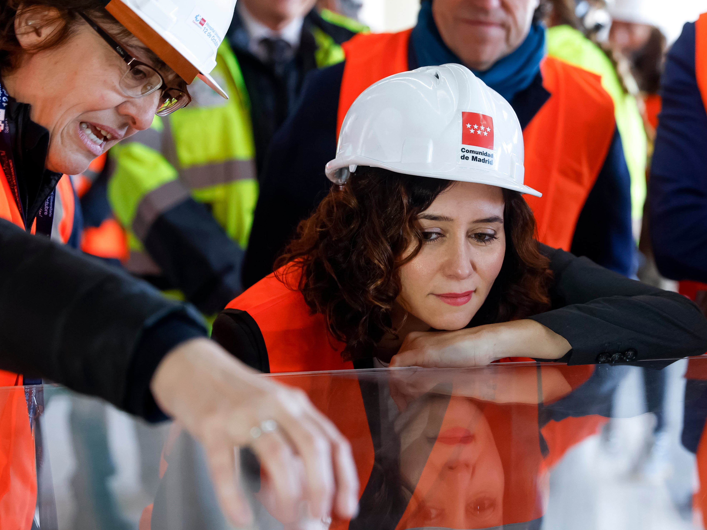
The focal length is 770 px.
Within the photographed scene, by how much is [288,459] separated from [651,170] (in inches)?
69.6

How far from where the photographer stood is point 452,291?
1.61 metres

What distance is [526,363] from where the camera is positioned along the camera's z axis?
1409 mm

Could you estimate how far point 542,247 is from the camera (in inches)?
77.7

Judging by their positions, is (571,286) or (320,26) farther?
(320,26)

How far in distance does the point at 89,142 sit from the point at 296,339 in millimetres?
571

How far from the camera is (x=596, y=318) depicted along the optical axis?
156 centimetres

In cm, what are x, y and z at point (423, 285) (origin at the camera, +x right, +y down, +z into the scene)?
(15, 4, 161)

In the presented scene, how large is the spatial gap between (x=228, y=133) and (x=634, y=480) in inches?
96.1

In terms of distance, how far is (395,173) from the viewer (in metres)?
1.62

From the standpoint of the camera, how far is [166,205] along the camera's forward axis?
9.48ft

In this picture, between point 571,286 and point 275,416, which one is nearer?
point 275,416

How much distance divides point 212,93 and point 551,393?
2.16 m

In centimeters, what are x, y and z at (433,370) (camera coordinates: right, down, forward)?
(15, 19, 138)

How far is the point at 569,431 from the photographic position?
957mm

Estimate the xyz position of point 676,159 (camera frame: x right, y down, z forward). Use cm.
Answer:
(84, -28, 199)

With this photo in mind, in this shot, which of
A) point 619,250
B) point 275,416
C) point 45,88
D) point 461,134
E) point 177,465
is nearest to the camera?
point 275,416

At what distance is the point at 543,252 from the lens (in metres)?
1.95

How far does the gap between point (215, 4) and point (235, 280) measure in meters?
1.75

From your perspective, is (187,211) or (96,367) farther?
(187,211)

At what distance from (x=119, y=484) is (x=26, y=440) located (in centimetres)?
21

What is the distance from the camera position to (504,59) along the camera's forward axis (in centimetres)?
231

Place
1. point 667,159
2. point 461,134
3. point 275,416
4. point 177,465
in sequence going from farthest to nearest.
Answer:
point 667,159 → point 461,134 → point 177,465 → point 275,416
